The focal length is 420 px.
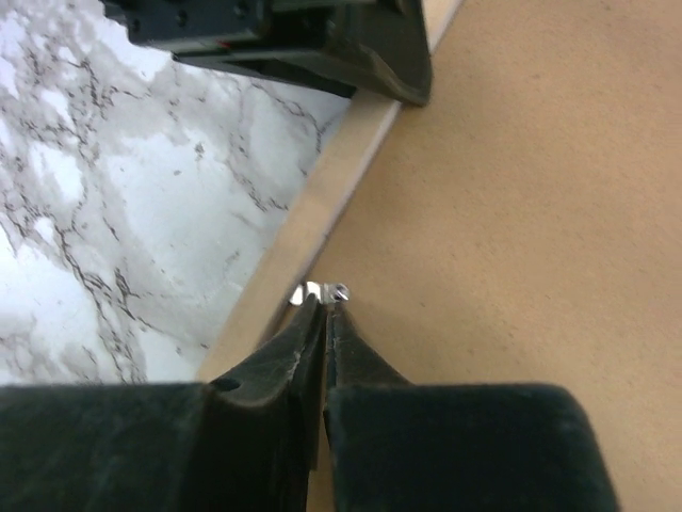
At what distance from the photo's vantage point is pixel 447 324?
14.9cm

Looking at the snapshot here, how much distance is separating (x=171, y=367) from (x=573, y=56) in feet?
0.652

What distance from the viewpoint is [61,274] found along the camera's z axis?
19.1 centimetres

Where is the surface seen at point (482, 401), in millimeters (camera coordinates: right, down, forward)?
(11, 11, 33)

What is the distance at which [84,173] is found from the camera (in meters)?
0.197

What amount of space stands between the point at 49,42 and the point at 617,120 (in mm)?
268

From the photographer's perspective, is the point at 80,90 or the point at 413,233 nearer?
the point at 413,233

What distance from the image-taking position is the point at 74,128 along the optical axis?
0.666 feet

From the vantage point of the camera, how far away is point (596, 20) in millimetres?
152

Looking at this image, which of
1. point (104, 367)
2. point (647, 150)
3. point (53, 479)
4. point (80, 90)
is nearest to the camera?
point (53, 479)

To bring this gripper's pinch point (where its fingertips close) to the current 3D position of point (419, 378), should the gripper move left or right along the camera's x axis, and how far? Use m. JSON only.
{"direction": "right", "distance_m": 0.033}

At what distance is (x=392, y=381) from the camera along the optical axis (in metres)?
0.079

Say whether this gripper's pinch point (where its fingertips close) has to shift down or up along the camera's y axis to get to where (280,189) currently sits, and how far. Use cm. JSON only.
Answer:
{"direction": "up", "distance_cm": 4.9}

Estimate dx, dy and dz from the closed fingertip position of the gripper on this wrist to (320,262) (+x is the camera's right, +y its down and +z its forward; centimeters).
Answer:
(-0.4, -1.8, 1.3)

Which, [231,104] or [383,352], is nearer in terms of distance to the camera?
[383,352]

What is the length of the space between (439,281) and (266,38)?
9.8 cm

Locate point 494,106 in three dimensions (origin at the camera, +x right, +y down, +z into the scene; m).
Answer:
(0.056, -0.057, 0.155)

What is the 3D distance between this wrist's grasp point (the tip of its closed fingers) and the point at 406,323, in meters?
0.029

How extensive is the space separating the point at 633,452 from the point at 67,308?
0.231 meters

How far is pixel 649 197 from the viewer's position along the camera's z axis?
0.144 metres

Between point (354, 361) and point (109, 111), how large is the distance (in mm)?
185

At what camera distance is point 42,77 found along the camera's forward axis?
0.696 feet

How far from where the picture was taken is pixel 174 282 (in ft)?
0.589

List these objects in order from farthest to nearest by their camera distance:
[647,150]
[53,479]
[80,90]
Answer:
1. [80,90]
2. [647,150]
3. [53,479]

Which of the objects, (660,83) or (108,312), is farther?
(108,312)

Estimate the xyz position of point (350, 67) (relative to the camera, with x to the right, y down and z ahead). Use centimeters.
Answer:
(0.1, -4.6, 10.0)

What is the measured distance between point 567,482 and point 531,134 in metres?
0.145
